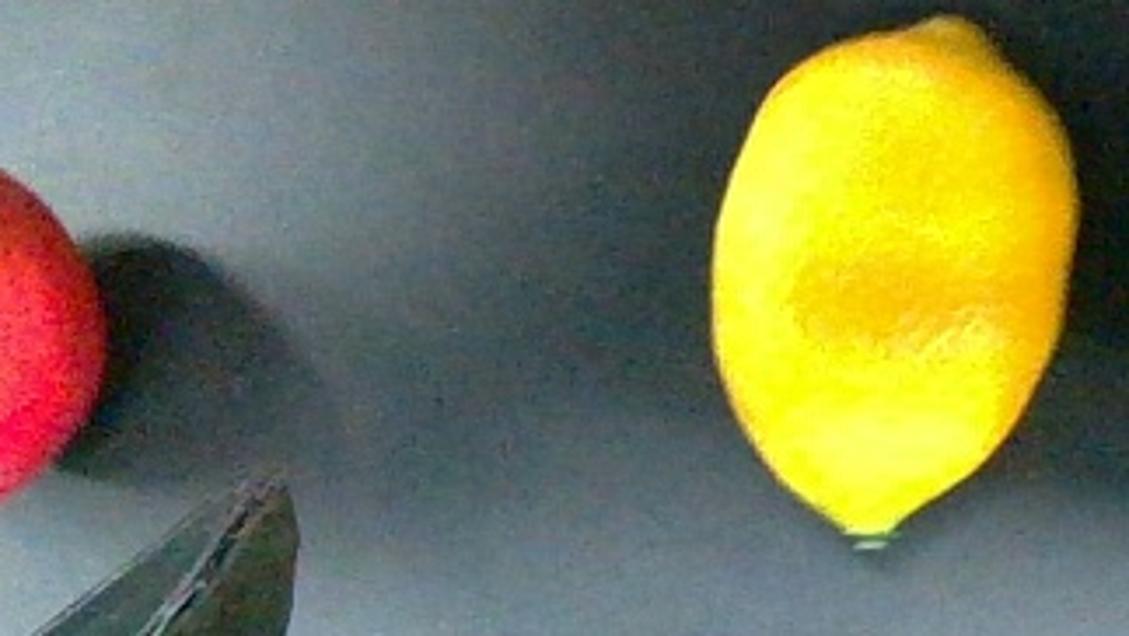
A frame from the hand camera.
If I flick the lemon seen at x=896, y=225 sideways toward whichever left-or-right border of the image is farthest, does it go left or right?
left
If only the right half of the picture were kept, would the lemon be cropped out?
no
